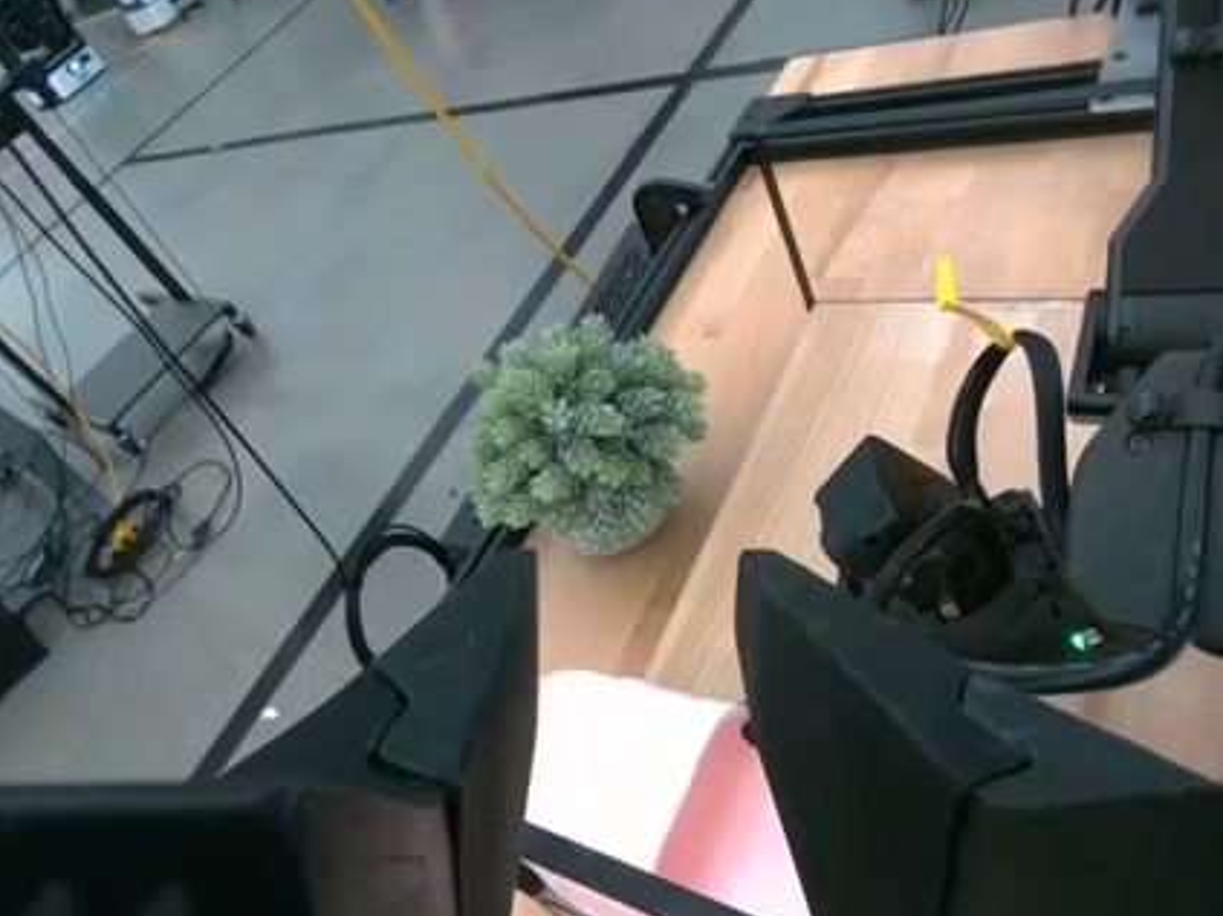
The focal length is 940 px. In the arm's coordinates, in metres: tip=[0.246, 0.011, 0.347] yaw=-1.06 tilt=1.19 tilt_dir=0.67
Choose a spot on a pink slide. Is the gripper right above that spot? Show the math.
Pink slide: pixel (651, 790)
Where the gripper would land: below the picture
Offset right in the picture ≈ -0.075 m
Offset up in the picture ≈ 0.107 m
Picture right, in the arm's axes = (cos(yaw), sin(yaw)) = (cos(-1.06), sin(-1.06)) = (0.489, -0.872)
Picture up, in the arm's axes = (-sin(yaw), cos(yaw)) = (0.872, 0.489)
Move = offset right × picture right + offset up × picture up = -0.075 × (0.489, -0.872) + 0.107 × (0.872, 0.489) = (0.057, 0.118) m
Target = tip + move = (0.246, 0.011) + (0.057, 0.118) = (0.303, 0.129) m
Distance to move = √(0.057² + 0.118²) = 0.131 m
Lined up (within 0.02 m)? 0.131 ≥ 0.02, so no
